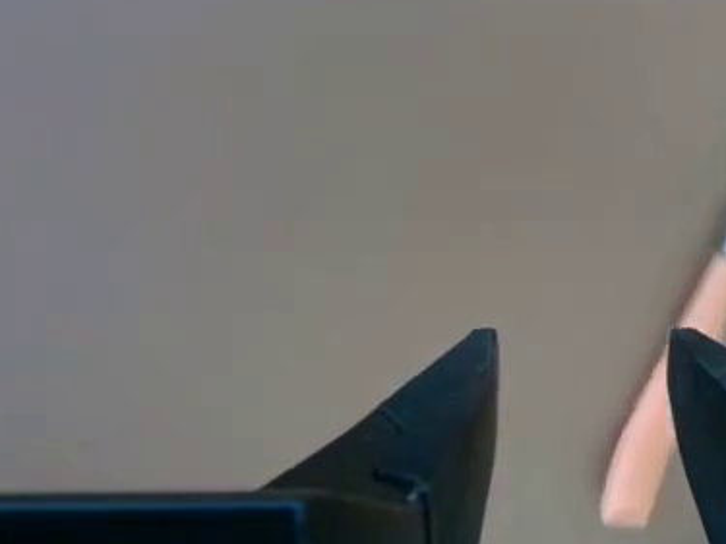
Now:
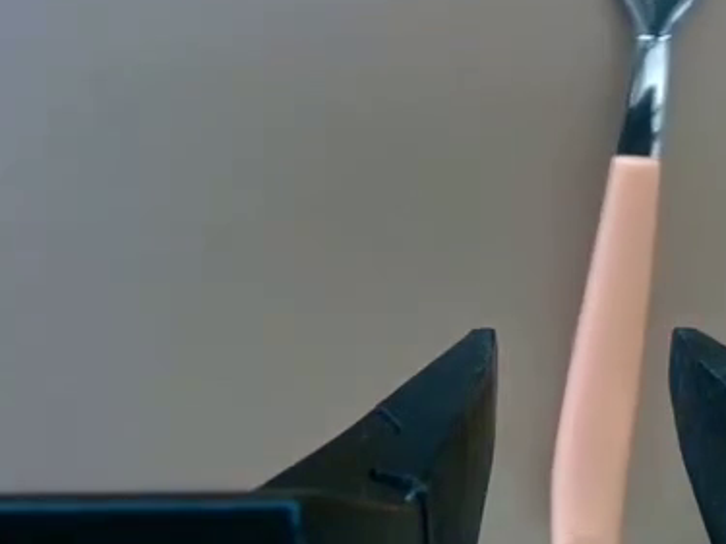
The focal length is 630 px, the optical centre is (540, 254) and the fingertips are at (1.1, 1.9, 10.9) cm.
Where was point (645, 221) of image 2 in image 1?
out of view
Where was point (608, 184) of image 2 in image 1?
[704, 275]
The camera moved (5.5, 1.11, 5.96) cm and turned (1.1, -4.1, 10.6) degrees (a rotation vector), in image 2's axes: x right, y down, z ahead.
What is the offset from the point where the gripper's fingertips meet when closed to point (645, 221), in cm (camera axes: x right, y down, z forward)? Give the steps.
Match in image 1: out of view, so can't triangulate
Depth by eye ≈ 13.0 cm
Right of the camera = (x - centre x) * depth / focal length = (645 - 540) * 13.0 / 630 = 2.2 cm
Down from the camera = (y - centre y) * depth / focal length = (221 - 254) * 13.0 / 630 = -0.7 cm
Offset = (right, down, depth) - fingertips = (2.2, -0.7, 13.0) - (1.1, 1.9, 10.9) = (1.1, -2.6, 2.1) cm
Between the fingers? no
